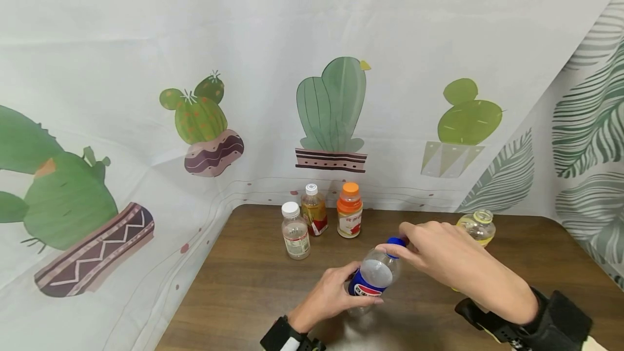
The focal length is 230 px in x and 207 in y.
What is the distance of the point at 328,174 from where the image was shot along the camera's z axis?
665mm

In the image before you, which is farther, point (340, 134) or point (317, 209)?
point (317, 209)

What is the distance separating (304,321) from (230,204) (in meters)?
0.498

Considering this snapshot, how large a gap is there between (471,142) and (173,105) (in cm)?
64.9

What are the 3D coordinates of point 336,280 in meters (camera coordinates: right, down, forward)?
(0.034, 0.200, 0.403)

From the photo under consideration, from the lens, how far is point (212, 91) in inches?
19.34

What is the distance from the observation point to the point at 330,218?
734 millimetres

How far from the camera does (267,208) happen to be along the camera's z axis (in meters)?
0.799

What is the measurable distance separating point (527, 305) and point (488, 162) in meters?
0.437

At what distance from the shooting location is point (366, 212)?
74.8 cm

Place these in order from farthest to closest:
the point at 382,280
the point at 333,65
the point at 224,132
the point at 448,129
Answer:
the point at 224,132, the point at 448,129, the point at 333,65, the point at 382,280

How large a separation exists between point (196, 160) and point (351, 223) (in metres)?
0.424

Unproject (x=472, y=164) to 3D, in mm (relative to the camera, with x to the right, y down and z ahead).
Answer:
(385, -32, 577)

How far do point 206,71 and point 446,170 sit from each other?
2.003 feet

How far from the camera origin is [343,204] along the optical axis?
598mm

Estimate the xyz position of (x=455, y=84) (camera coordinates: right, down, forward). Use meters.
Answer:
(0.271, -0.198, 0.456)

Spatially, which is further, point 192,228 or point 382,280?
point 192,228

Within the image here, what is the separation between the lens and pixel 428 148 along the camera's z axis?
560mm

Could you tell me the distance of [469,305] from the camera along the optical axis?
11.52 inches

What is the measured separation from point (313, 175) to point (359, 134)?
19.6cm

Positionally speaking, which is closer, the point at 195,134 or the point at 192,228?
the point at 195,134

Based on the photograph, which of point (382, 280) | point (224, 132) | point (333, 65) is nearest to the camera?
point (382, 280)

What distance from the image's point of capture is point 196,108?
1.595 ft
